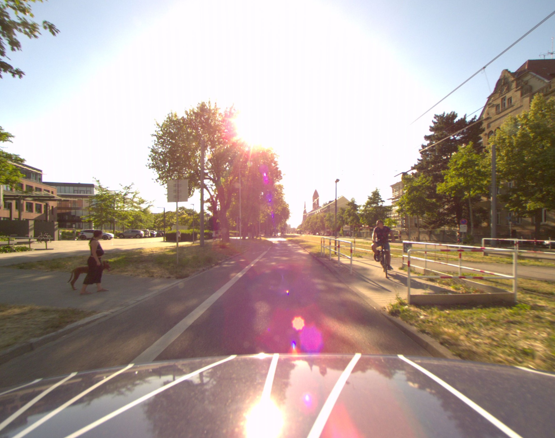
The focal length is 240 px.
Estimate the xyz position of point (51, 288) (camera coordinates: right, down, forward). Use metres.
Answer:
(-6.59, 2.05, 6.91)

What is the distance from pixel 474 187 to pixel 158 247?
102ft

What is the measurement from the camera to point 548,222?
96.8ft

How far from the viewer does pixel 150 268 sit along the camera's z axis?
10.6 m

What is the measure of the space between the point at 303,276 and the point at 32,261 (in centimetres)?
1297

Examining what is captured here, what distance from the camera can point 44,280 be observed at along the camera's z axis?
25.6 feet

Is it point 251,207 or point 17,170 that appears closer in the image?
point 17,170

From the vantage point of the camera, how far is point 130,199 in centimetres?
5734

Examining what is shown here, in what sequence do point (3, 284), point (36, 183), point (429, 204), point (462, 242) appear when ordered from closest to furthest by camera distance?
point (3, 284) → point (462, 242) → point (429, 204) → point (36, 183)

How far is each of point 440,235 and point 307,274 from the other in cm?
3627

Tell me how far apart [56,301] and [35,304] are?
1.19ft

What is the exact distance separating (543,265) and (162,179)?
31.3 metres

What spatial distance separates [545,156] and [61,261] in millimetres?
35529

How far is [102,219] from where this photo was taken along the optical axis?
41491 millimetres

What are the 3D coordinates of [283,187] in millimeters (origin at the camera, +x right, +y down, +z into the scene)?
(1577, -8525, 66319)

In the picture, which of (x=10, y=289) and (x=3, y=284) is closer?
(x=10, y=289)

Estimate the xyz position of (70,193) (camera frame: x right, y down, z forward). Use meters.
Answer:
(-62.76, -7.66, 73.54)

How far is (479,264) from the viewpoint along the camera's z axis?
35.2 feet

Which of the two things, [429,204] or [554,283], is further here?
[429,204]

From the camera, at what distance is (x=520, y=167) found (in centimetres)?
2265

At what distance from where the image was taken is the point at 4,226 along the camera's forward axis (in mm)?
25434

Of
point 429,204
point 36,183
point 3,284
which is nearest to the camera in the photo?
point 3,284

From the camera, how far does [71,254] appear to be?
1485 centimetres
